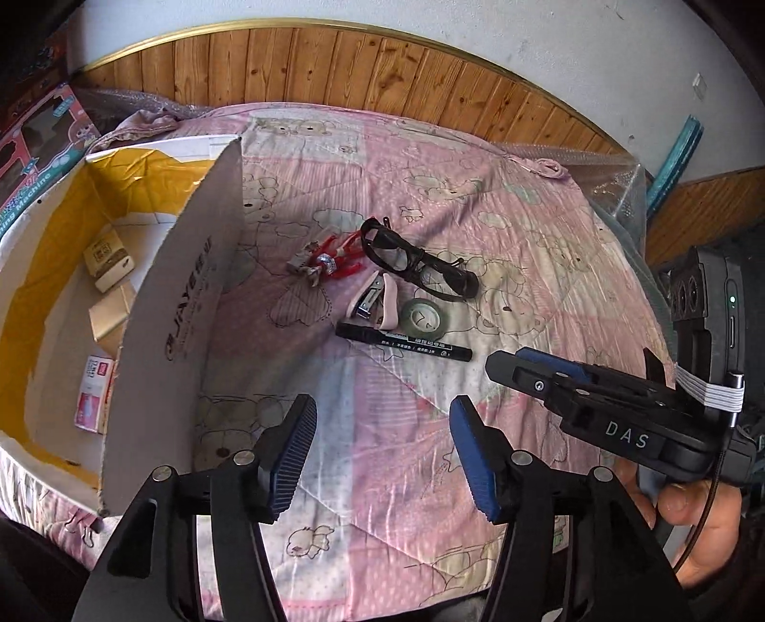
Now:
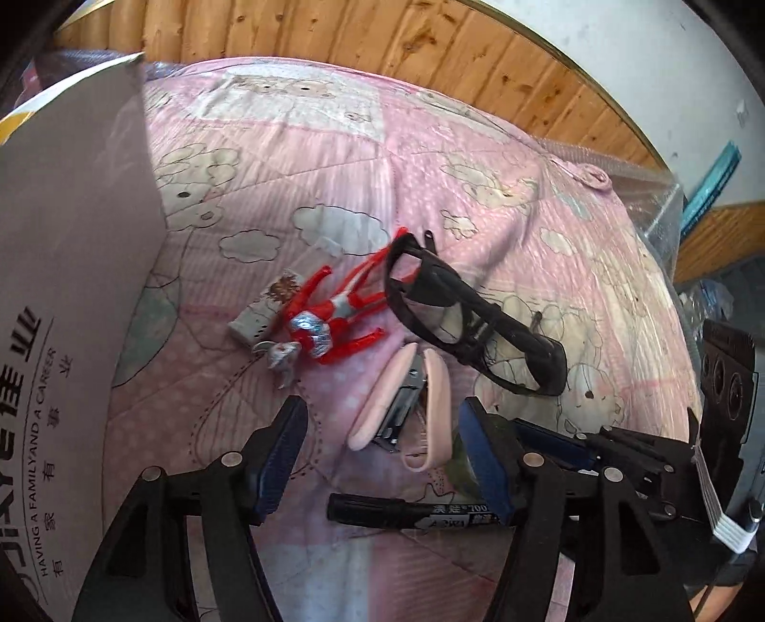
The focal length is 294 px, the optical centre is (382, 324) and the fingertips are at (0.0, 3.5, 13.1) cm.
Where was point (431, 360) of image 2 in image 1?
[386, 277]
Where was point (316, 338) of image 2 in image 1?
[328, 264]
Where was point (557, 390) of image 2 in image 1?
[470, 297]
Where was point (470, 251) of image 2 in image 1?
[413, 227]
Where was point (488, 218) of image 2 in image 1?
[432, 208]
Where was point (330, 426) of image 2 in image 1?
[336, 303]
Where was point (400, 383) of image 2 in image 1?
[370, 286]
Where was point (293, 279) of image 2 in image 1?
[317, 243]
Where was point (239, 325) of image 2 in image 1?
[292, 262]
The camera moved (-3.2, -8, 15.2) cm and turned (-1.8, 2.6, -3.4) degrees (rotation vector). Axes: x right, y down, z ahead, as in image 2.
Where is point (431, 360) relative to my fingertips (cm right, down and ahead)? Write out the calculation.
Same point in image 1: (386, 277)
Lens distortion: small
Without the rotation = (386, 277) rotated by (1.8, -2.6, 3.4) degrees = (376, 267)
Disparity in y = 267 - 360 = -93 px
Pixels from centre = 267 - 324 = -57 px
Depth = (focal length * move down - pixels from centre * move ahead) / disparity = (294 * (-8) - (-57) * 15.2) / (-93) = (-2352 - (-866.4)) / (-93) = -1485.6 / (-93) = 16.0 cm
Right of the camera = (x - centre x) * depth / focal length = (431 - 382) * 16.0 / 294 = 2.7 cm
Down from the camera = (y - centre y) * depth / focal length = (360 - 324) * 16.0 / 294 = 2.0 cm
From the fingertips = (right, down, depth) - fingertips = (2.7, 2.0, 16.0) - (0.0, 3.5, 13.1) = (2.7, -1.5, 2.9) cm
Between the fingers? no
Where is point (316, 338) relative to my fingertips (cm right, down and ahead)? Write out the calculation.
Same point in image 1: (328, 264)
Lens distortion: small
Without the rotation = (328, 264) rotated by (1.8, -2.6, 3.4) degrees = (318, 250)
Disparity in y = 250 - 338 = -88 px
Pixels from centre = 250 - 324 = -74 px
Depth = (focal length * move down - pixels from centre * move ahead) / disparity = (294 * (-8) - (-74) * 15.2) / (-88) = (-2352 - (-1124.8)) / (-88) = -1227.2 / (-88) = 13.9 cm
Right of the camera = (x - centre x) * depth / focal length = (316 - 382) * 13.9 / 294 = -3.1 cm
Down from the camera = (y - centre y) * depth / focal length = (338 - 324) * 13.9 / 294 = 0.7 cm
From the fingertips = (right, down, depth) - fingertips = (-3.1, 0.7, 13.9) - (0.0, 3.5, 13.1) = (-3.1, -2.8, 0.8) cm
Between the fingers? no
